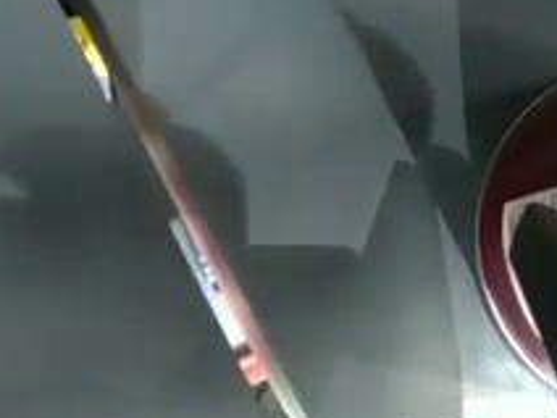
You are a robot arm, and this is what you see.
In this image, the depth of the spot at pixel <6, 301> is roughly 0.159m.
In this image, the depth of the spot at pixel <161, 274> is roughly 0.164m.
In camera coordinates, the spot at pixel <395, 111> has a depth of 0.175m.
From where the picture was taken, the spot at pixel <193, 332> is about 0.164m away.
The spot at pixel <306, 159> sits 0.172m from the camera.
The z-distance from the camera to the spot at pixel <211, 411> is 0.162m.
